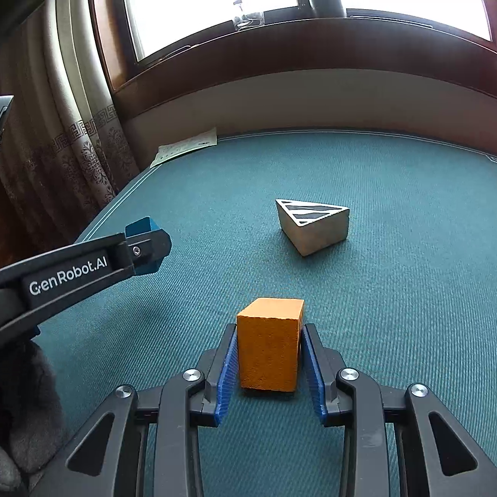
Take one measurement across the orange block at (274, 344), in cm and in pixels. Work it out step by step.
Real span ~ 2.9 cm
Edge pixels: (237, 341), (300, 346)
Span in pixels = sqrt((300 - 237)**2 + (346 - 341)**2) = 63 px
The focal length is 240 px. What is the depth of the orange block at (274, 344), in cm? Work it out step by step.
Distance = focal length * real span / span in pixels = 240 * 2.9 / 63 = 11.0 cm
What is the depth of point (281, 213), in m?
0.18
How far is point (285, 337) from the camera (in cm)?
10.2
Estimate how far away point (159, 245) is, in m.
0.14
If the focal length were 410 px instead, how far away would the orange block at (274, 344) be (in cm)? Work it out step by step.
Distance = focal length * real span / span in pixels = 410 * 2.9 / 63 = 18.9 cm
